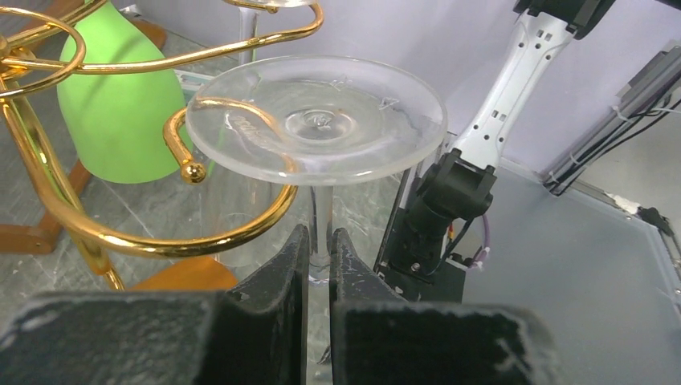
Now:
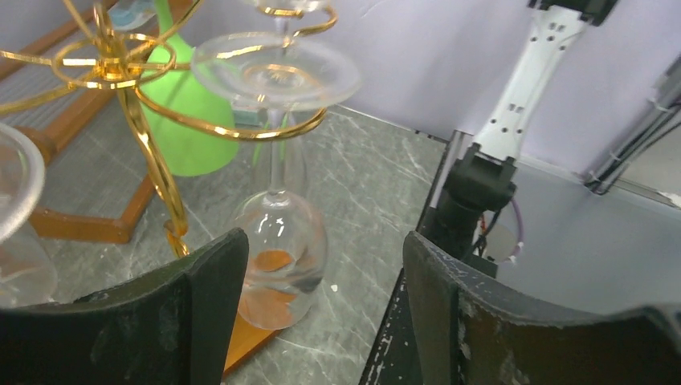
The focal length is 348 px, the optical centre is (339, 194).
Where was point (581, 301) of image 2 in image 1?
[540, 306]
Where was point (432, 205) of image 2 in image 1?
[401, 206]
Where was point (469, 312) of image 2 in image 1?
on the gripper
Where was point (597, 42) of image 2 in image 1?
[572, 46]
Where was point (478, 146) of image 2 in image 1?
[458, 152]
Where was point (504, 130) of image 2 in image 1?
[486, 137]
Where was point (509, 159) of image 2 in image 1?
[489, 168]
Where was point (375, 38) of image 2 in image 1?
[346, 17]
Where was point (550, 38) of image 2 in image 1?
[537, 46]
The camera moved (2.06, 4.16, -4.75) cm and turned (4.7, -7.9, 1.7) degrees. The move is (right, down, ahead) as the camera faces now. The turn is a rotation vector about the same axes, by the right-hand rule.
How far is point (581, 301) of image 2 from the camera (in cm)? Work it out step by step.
Same point in image 1: (540, 306)
Lens distortion: small
Corrected for the turn = (540, 306) rotated by (-4.7, 7.9, -1.7) degrees = (622, 344)
Shift in y = 344 − 301 = 43 px
Pixels from centre = 344 − 194 = 150 px
Depth = (focal length × move down − pixels from centre × move ahead) ÷ shift = (348 × 4.16 − 150 × (-4.75)) ÷ 43 = (1447.68 − (-712.5)) ÷ 43 = 2160.18 ÷ 43 = 50.2 cm
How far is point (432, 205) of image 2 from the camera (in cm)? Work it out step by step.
Same point in image 1: (401, 206)
Lens distortion: small
Corrected for the turn = (401, 206) rotated by (-4.7, 7.9, -1.7) degrees = (453, 233)
Shift in y = 233 − 205 = 28 px
Pixels from centre = 233 − 194 = 39 px
Depth = (focal length × move down − pixels from centre × move ahead) ÷ shift = (348 × 4.16 − 39 × (-4.75)) ÷ 28 = (1447.68 − (-185.25)) ÷ 28 = 1632.93 ÷ 28 = 58.3 cm
